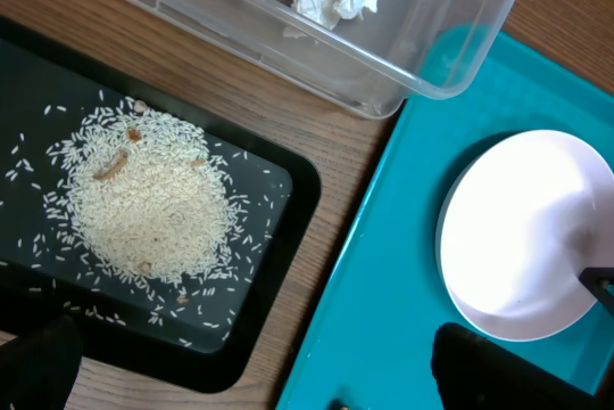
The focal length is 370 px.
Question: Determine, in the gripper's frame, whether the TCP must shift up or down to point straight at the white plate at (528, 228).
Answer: down

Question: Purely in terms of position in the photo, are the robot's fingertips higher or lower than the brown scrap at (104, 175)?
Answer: lower

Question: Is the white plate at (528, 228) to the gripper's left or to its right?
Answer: right

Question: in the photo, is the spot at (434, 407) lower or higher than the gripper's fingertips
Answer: lower

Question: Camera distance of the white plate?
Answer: 334 mm

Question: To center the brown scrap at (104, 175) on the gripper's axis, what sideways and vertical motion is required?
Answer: left by 112 mm / down by 27 mm

